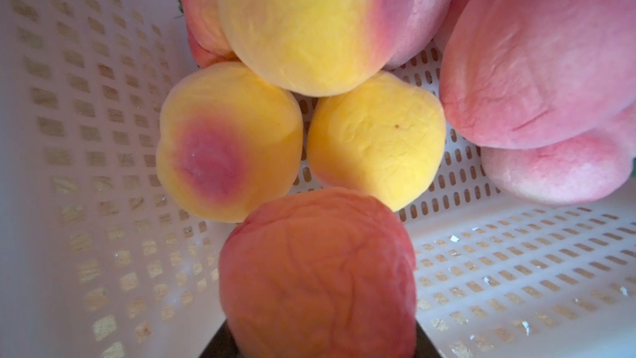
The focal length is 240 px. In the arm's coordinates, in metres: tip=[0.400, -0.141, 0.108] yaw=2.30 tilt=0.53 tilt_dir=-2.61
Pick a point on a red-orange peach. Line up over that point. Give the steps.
Red-orange peach: pixel (318, 291)
Spot straight below the gripper: (311, 318)
Error right in the picture ≈ -0.001 m
Error up in the picture ≈ 0.021 m
Picture right, in the arm's axes = (cos(yaw), sin(yaw)) = (cos(2.30), sin(2.30)) = (-0.666, 0.746)
Picture up, in the arm's axes = (-sin(yaw), cos(yaw)) = (-0.746, -0.666)
Move = error right * picture right + error up * picture up = -0.001 * (-0.666, 0.746) + 0.021 * (-0.746, -0.666) = (-0.015, -0.015) m
New position = tip + move = (0.400, -0.141) + (-0.015, -0.015) = (0.385, -0.156) m
Length of the move = sqrt((-0.015)^2 + (-0.015)^2) = 0.021 m
Lined up before the move (within 0.02 m)? 0.021 >= 0.02, so no
